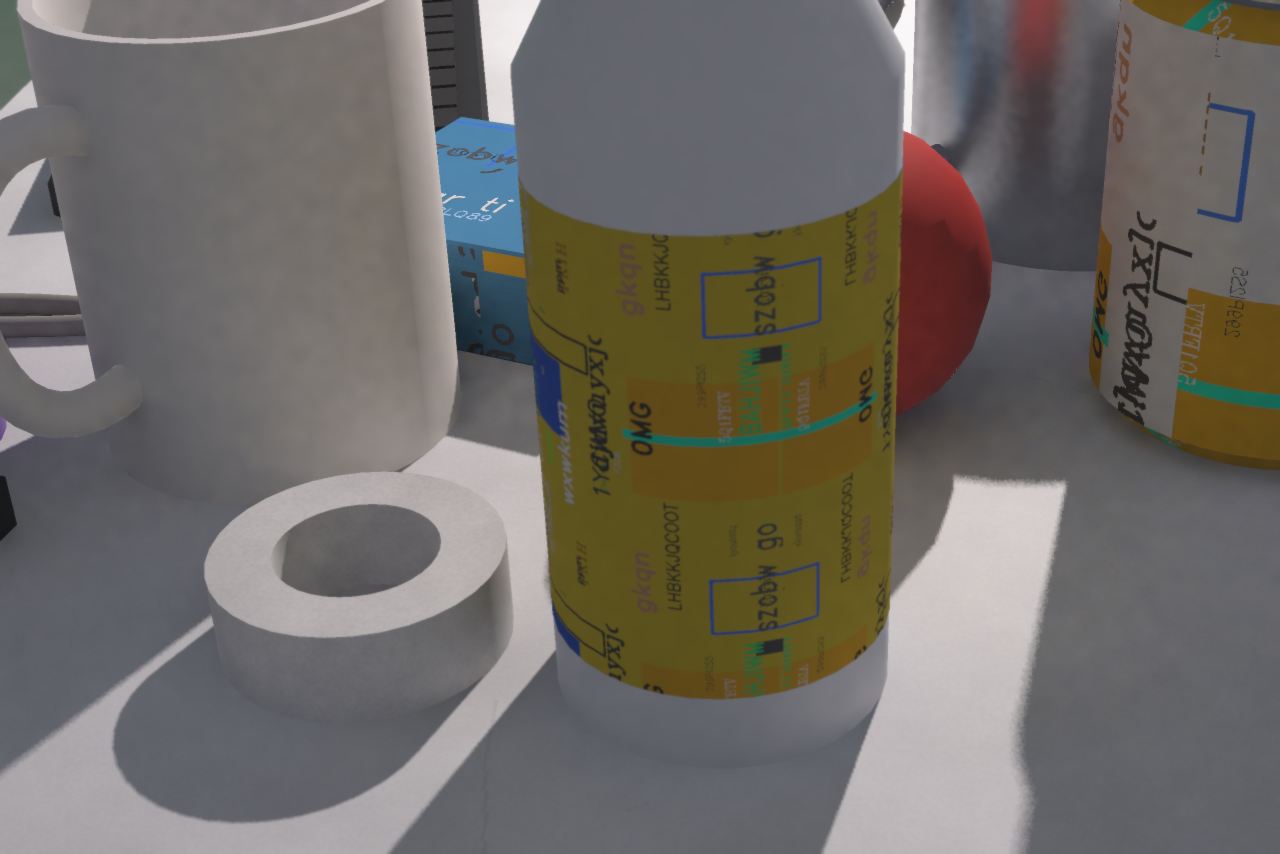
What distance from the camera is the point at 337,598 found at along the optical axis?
335mm

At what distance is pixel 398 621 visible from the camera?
0.328m

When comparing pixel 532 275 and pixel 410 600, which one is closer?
pixel 532 275

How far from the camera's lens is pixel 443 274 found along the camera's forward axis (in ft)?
1.360

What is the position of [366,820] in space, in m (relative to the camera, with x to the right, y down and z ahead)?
(-0.046, 0.066, 0.311)

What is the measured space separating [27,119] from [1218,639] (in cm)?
24.7

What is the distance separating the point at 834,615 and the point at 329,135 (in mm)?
143

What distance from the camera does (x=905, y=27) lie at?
2.211 ft

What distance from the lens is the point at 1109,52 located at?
457 mm

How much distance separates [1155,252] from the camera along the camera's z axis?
385mm

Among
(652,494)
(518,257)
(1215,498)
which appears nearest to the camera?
(652,494)

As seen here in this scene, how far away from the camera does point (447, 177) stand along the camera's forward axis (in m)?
0.483

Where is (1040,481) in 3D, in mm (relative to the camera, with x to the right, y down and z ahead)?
(86, 12, 397)

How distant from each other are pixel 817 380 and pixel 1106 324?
0.476ft

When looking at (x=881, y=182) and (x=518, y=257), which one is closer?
(x=881, y=182)

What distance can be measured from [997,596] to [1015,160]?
0.158 metres

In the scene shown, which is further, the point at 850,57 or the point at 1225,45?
the point at 1225,45

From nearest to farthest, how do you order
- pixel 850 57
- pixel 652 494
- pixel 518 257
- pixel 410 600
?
pixel 850 57 → pixel 652 494 → pixel 410 600 → pixel 518 257

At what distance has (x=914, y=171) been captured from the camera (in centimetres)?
38.9

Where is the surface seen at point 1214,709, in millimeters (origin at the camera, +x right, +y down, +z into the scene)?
(102, 50, 327)

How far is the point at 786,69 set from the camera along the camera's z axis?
263mm

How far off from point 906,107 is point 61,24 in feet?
0.960

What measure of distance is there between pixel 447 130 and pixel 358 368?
138 mm
